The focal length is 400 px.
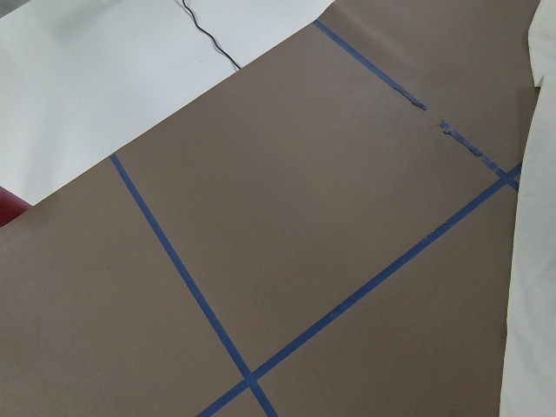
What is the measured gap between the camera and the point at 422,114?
1.875ft

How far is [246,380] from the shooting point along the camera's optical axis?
1.516 feet

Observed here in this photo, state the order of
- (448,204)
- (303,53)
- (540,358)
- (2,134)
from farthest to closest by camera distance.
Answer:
1. (2,134)
2. (303,53)
3. (448,204)
4. (540,358)

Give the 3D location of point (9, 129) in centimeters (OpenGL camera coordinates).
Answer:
(-56.5, 17.0, -84.4)

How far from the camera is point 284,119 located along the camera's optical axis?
1.991ft

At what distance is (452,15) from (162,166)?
513mm

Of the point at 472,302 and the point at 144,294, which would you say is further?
the point at 144,294

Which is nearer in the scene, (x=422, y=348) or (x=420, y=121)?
(x=422, y=348)

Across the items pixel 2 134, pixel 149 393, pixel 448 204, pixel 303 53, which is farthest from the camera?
pixel 2 134

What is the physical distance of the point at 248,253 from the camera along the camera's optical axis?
0.527 m

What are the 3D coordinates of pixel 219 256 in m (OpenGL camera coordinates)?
(-0.078, -0.060, -0.532)

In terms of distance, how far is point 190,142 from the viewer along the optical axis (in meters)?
0.618

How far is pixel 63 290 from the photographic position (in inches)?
21.53

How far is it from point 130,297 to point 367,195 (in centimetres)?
33.8

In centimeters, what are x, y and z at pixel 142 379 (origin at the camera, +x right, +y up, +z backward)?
(-16.2, -20.1, -48.1)

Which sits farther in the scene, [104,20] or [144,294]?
[104,20]

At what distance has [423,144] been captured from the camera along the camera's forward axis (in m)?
0.552

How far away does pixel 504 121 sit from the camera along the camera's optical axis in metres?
0.547

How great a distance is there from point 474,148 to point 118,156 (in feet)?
1.699

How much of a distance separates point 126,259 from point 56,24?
28.97 inches

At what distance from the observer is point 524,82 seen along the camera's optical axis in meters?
0.566

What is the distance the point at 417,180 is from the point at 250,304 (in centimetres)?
26.9

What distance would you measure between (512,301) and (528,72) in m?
0.335
